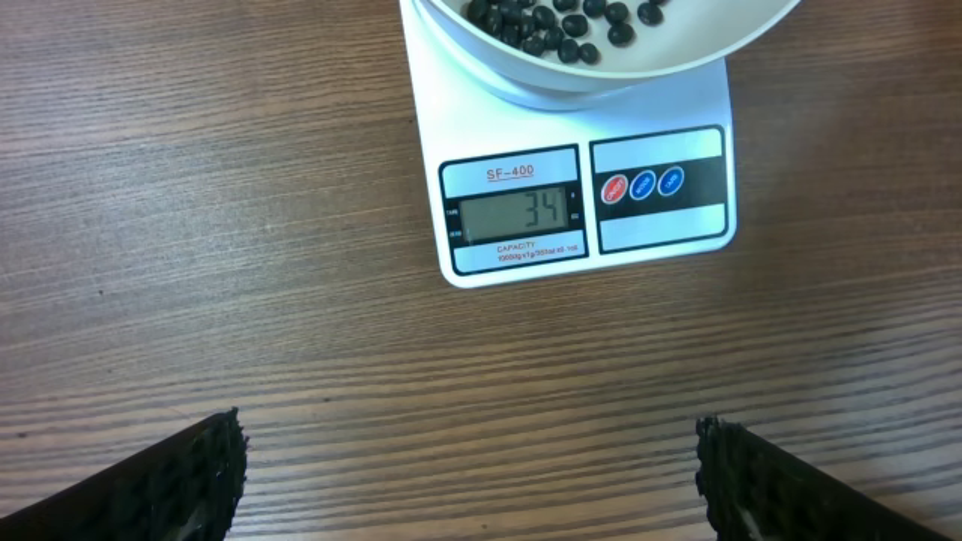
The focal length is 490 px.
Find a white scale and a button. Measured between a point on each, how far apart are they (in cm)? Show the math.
White scale: pixel (582, 179), depth ≈ 23.6 cm
Button: pixel (672, 178), depth ≈ 23.9 cm
Gap across the image ≈ 4.5 cm
Depth gap = 23.9 - 23.6 = 0.3 cm
Total distance = sqrt(gap across the image^2 + depth gap^2) = sqrt(4.5^2 + 0.3^2) = 4.5 cm
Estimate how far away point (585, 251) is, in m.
0.243
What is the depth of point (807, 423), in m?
0.273
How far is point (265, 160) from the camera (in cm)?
24.7
